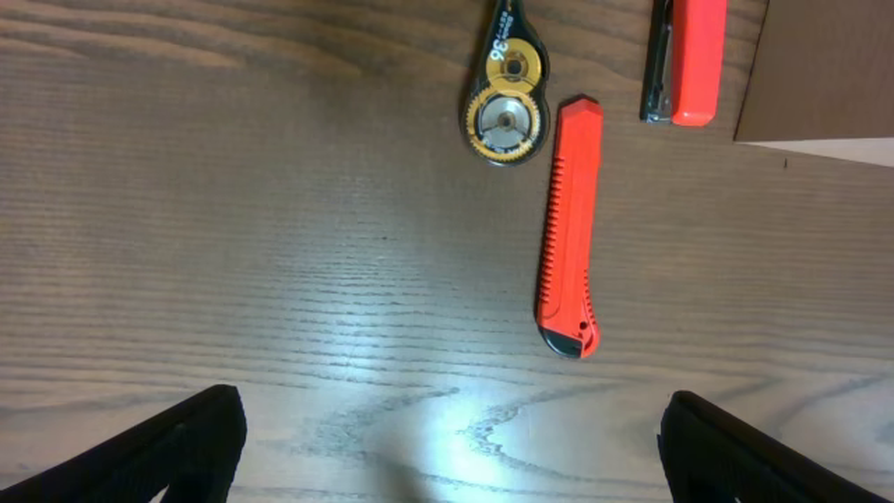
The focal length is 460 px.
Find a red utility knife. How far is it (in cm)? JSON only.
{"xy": [570, 252], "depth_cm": 25.9}
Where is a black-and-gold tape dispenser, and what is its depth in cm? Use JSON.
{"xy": [504, 118], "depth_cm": 24.1}
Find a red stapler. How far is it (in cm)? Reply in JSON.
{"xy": [689, 64], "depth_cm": 21.7}
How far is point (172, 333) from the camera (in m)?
0.258
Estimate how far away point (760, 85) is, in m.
0.257
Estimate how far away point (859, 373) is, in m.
0.316
